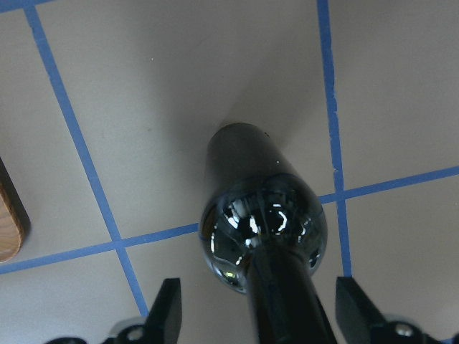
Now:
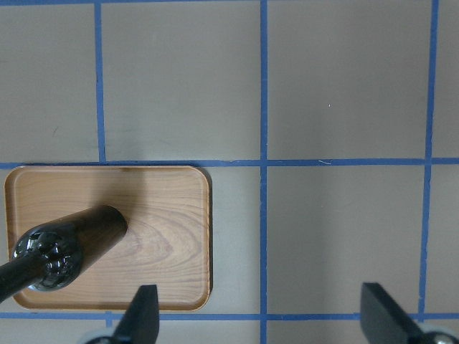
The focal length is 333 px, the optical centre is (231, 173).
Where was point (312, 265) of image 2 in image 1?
[165, 158]
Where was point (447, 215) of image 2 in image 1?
[362, 30]
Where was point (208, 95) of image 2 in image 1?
out of view
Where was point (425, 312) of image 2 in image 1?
[346, 188]
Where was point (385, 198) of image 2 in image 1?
[254, 21]
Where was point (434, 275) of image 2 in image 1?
[353, 133]
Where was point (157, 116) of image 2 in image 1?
out of view
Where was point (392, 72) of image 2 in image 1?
out of view
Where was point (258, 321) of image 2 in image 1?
[113, 251]
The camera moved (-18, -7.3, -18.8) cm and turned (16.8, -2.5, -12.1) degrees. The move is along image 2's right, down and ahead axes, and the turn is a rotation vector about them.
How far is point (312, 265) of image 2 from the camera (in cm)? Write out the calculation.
In image 1: (165, 158)
Lens distortion: small
Without the rotation = (165, 158) rotated by (-16.8, 2.5, 12.1) degrees = (173, 244)
Shift in x = 173 - 312 = -139 px
Pixels from centre = 173 - 231 = -58 px
Depth = (focal length * move right - pixels from centre * move ahead) / shift = (333 * (-18) - (-58) * (-18.8)) / (-139) = (-5994 - 1090.4) / (-139) = -7084.4 / (-139) = 51.0 cm
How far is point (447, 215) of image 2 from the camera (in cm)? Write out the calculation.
In image 1: (362, 30)
Lens distortion: small
Without the rotation = (362, 30) rotated by (-16.8, 2.5, 12.1) degrees = (386, 163)
Shift in x = 386 - 447 = -61 px
Pixels from centre = 386 - 231 = 155 px
Depth = (focal length * move right - pixels from centre * move ahead) / shift = (333 * (-18) - 155 * (-18.8)) / (-61) = (-5994 - (-2914)) / (-61) = -3080 / (-61) = 50.5 cm
